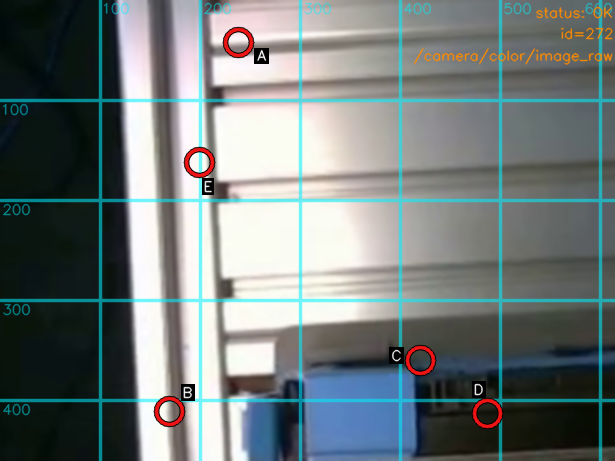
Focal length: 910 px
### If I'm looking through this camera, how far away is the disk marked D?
21.1 centimeters

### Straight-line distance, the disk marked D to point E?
20.8 centimeters

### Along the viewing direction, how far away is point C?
36.0 centimeters

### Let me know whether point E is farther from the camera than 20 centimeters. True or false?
true

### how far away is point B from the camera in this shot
37.6 centimeters

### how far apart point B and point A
15.3 centimeters

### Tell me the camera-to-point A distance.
39.3 centimeters

